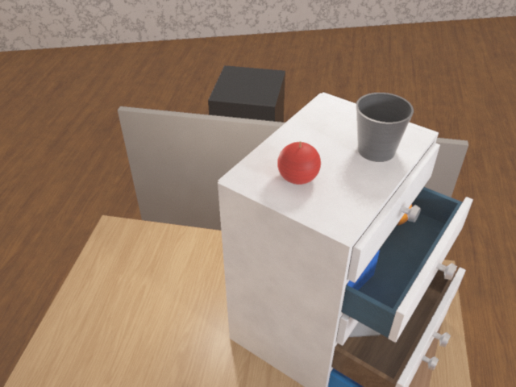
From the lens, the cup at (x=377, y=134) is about 0.79 m away.
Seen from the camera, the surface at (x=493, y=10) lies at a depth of 3.79 m.
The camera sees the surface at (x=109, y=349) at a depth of 1.08 m.
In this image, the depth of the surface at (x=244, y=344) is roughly 1.07 m.
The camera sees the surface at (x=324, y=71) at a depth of 3.24 m.
